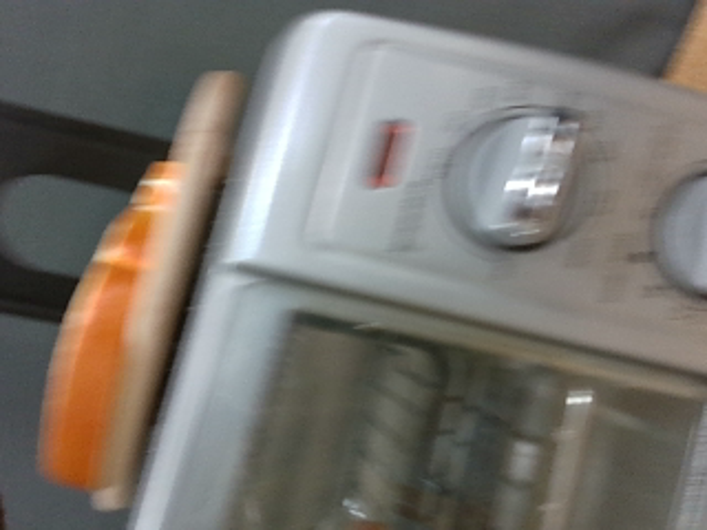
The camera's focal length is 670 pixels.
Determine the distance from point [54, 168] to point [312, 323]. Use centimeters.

~20.7 centimeters

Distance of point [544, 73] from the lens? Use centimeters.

~19.2 centimeters

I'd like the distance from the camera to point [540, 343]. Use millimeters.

~193 millimeters

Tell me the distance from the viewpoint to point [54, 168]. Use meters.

~0.335 meters

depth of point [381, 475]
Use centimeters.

~21.4 centimeters

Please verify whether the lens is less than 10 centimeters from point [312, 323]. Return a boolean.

false

